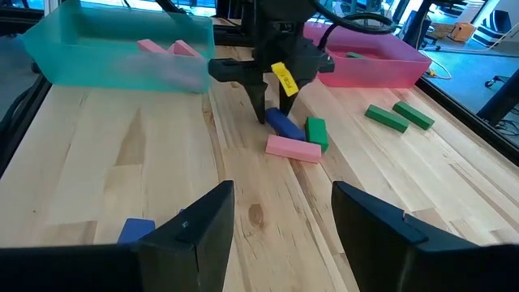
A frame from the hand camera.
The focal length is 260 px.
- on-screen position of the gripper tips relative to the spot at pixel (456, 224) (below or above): above
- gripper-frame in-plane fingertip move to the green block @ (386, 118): right by 0.202 meters, down by 0.061 meters
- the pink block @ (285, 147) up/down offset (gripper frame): down by 0.071 meters
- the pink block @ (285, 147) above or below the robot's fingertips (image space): above
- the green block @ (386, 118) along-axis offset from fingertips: 0.356 meters
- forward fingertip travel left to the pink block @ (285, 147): 0.238 meters
